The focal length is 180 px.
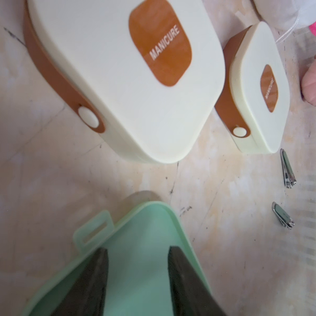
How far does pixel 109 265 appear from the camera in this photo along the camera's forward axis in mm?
95

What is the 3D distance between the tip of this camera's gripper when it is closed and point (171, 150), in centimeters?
5.6

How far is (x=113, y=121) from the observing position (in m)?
0.08

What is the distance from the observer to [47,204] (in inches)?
3.09

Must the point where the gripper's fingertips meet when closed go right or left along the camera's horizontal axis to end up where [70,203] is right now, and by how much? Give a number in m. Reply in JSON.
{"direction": "left", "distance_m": 0.033}

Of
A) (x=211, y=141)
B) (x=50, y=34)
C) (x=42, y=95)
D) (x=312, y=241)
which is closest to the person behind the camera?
(x=50, y=34)

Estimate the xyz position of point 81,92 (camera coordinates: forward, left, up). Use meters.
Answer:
(0.072, 0.033, 0.026)

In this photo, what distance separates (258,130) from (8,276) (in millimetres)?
201

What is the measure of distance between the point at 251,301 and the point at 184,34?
0.26 metres

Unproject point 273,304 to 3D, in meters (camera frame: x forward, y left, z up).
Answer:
(0.261, -0.152, -0.184)

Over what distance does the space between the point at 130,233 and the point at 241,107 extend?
13.4cm

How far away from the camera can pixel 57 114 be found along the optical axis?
0.08m

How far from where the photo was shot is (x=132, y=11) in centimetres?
8.2

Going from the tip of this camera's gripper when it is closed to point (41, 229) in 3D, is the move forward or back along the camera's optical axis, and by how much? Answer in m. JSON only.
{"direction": "back", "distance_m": 0.018}

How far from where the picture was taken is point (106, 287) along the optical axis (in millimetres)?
93

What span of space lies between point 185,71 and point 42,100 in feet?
0.26

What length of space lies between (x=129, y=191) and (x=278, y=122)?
0.18m

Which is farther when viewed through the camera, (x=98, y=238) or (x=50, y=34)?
(x=98, y=238)

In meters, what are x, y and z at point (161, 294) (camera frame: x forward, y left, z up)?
(0.119, -0.002, -0.084)

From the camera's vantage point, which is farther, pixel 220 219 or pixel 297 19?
pixel 297 19

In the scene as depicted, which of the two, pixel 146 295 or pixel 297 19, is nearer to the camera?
pixel 146 295

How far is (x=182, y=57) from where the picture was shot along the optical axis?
105mm

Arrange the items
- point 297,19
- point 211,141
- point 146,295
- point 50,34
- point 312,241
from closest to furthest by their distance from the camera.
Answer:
point 50,34 < point 146,295 < point 211,141 < point 297,19 < point 312,241

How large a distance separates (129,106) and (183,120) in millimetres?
37

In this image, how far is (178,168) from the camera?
0.14m

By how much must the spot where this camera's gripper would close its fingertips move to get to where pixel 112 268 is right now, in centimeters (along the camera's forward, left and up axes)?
(0.1, 1.3, -0.8)

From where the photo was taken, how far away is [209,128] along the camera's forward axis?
0.558 feet
